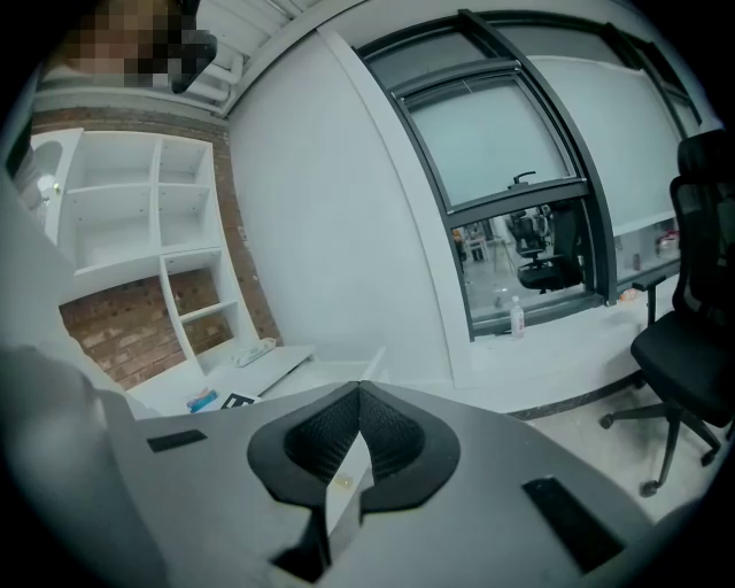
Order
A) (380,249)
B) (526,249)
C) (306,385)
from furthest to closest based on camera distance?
(526,249) > (380,249) > (306,385)

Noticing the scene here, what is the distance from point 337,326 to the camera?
866mm

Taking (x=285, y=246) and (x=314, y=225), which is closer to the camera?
(x=314, y=225)

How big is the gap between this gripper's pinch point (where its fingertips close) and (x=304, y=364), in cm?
53.8

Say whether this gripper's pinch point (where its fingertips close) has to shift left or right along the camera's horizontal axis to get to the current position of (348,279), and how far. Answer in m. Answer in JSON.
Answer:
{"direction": "left", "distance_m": 0.074}

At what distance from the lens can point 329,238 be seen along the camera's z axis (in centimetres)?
75.5

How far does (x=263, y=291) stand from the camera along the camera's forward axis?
104.1 cm

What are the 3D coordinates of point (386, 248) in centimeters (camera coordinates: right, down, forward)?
(7.8, -17.7, 67.2)

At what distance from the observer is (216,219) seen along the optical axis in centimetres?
61.1

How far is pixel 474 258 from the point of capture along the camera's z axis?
870mm

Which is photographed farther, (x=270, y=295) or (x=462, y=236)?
(x=270, y=295)

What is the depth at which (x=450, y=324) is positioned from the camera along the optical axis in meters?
0.636

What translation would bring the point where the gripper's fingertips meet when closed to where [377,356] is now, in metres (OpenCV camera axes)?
(0.032, 0.095, 0.288)

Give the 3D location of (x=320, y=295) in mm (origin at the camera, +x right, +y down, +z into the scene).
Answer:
(-229, 11, 854)

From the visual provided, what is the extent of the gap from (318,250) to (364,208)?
0.293m

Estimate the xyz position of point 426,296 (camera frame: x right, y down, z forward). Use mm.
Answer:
(234, 13, 661)

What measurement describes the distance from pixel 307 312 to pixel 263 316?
350mm

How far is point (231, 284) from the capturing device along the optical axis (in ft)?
2.150

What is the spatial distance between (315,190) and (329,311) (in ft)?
1.937

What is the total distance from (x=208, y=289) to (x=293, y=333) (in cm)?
54.9

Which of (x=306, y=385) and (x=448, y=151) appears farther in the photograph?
(x=448, y=151)

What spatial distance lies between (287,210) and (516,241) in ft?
4.052

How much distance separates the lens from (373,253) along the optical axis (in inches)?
27.41

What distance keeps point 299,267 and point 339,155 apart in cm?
56.5

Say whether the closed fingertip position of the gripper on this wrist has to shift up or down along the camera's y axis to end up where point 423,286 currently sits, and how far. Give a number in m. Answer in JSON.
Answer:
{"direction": "up", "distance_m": 0.080}

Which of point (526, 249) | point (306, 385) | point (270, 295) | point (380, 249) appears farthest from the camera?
point (270, 295)

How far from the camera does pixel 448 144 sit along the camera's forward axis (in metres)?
0.694
